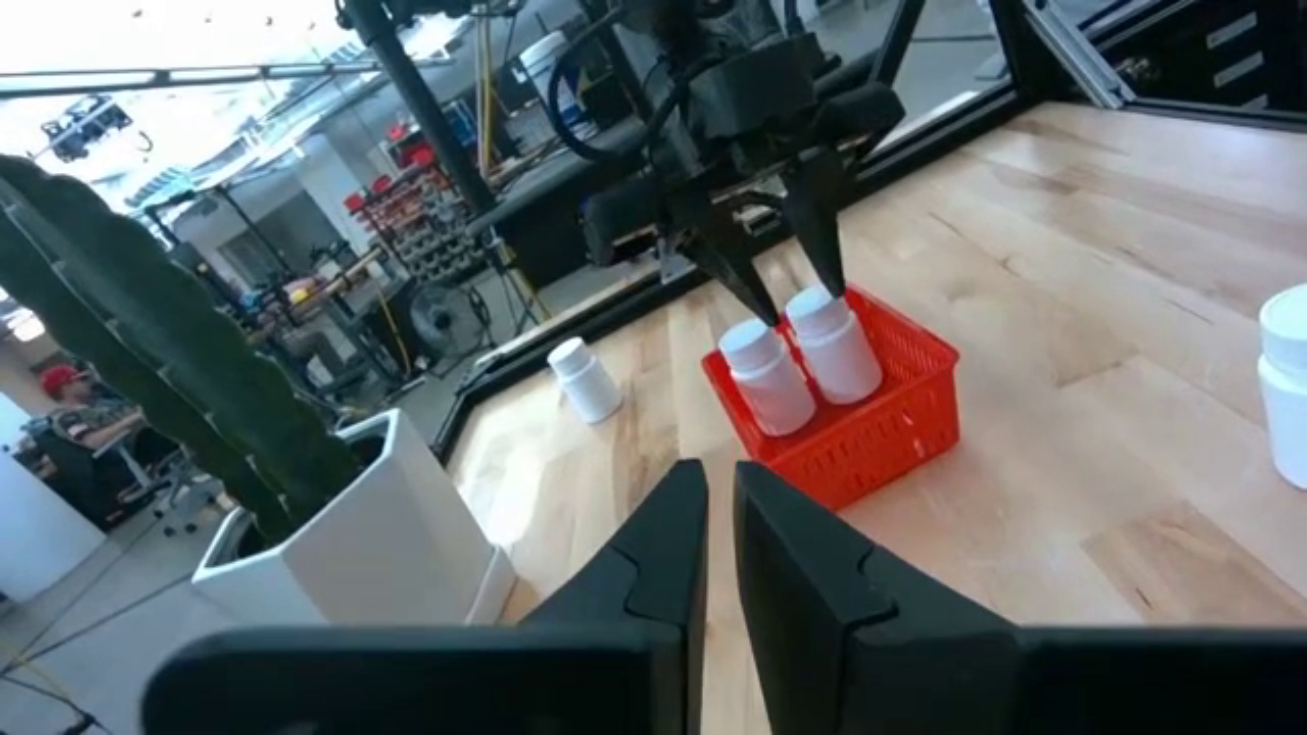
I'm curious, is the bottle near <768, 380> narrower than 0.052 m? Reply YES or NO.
YES

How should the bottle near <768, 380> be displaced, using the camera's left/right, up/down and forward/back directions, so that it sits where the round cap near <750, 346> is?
0.011 m left; 0.021 m up; 0.001 m back

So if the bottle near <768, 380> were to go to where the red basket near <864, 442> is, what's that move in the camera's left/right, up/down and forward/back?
0.042 m right; 0.032 m down; 0.053 m back

